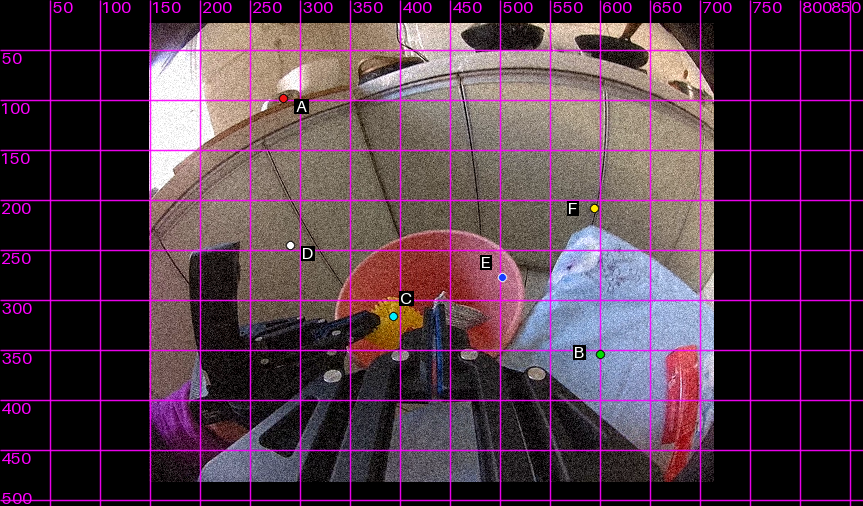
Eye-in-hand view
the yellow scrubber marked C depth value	192 mm
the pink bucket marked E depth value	268 mm
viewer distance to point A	493 mm
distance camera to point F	522 mm
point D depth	512 mm
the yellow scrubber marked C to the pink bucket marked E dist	149 mm
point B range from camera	147 mm
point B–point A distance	1037 mm
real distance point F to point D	900 mm
